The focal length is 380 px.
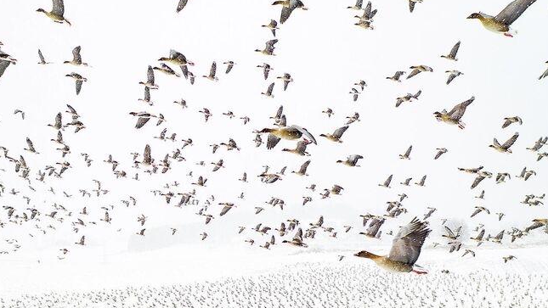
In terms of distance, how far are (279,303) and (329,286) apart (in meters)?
4.23

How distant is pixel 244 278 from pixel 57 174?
1335 centimetres

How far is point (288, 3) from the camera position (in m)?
10.1

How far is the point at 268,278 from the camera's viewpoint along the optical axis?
1046 inches

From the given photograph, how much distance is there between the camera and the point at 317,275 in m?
26.2

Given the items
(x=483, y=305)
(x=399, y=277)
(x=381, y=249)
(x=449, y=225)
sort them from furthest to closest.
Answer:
1. (x=449, y=225)
2. (x=381, y=249)
3. (x=399, y=277)
4. (x=483, y=305)

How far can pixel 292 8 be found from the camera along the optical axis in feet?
29.9

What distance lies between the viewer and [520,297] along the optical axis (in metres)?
17.2

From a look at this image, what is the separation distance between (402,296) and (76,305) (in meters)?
18.0

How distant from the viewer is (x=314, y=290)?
68.8 ft

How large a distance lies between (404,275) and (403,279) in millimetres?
894

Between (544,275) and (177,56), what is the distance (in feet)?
85.1

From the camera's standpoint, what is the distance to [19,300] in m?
24.5

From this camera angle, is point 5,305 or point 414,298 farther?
point 5,305

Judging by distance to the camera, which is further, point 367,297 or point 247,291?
point 247,291

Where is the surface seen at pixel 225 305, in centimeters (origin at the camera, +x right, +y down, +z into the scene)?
(-243, 771, 1927)

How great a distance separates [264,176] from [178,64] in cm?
400

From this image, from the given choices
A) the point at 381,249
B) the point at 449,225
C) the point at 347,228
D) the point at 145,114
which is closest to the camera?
the point at 145,114

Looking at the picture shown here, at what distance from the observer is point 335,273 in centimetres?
2632

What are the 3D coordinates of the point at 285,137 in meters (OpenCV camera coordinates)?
(0.25, -0.33, 7.89)

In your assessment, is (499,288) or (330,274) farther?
(330,274)

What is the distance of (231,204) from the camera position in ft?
52.7

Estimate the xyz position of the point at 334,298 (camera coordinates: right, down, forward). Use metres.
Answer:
(3.05, 7.28, 18.88)
